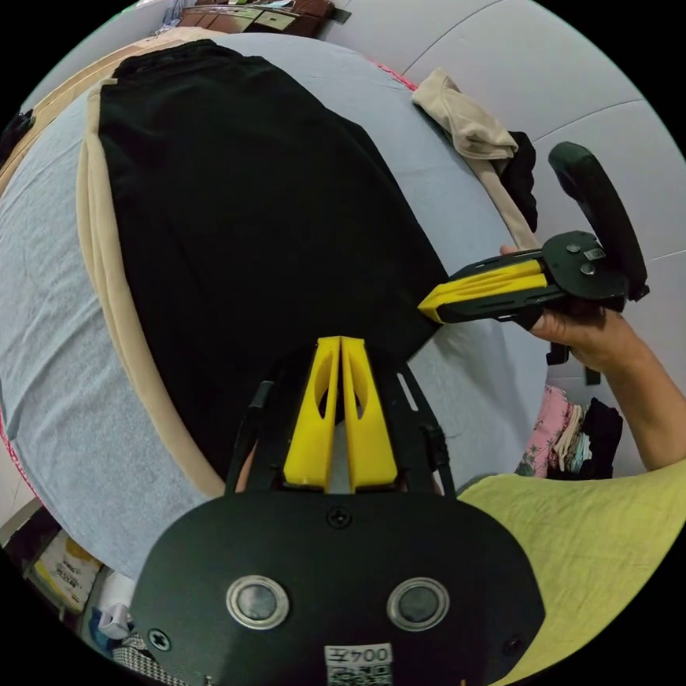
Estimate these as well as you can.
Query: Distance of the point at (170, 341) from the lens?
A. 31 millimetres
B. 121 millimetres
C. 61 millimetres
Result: B.
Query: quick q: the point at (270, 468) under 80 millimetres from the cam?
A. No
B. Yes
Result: B.
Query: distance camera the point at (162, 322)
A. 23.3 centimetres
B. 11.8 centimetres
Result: B.
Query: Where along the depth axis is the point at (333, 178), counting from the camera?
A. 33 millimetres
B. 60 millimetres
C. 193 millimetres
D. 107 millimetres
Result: C.
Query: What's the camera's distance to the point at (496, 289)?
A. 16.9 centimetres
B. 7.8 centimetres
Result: A.
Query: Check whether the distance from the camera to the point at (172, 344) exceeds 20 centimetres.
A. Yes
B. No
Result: B.
